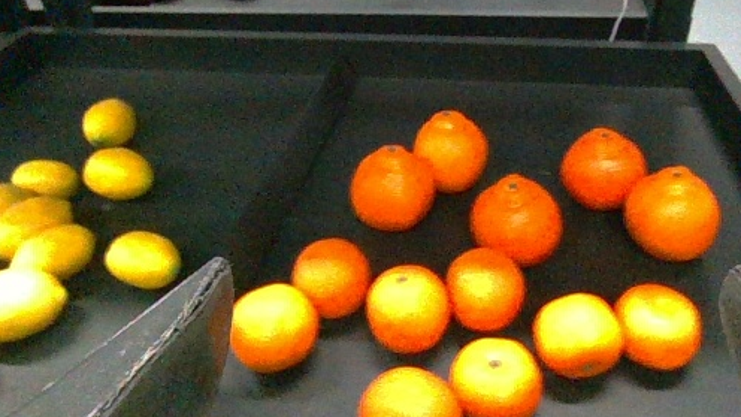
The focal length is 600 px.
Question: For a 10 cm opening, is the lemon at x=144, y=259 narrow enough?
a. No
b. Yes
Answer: b

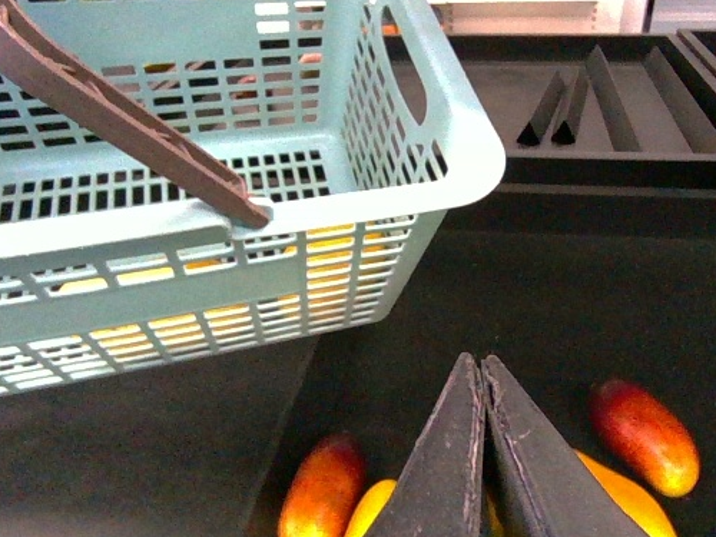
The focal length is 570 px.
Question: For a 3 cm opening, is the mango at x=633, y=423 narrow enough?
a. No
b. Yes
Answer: a

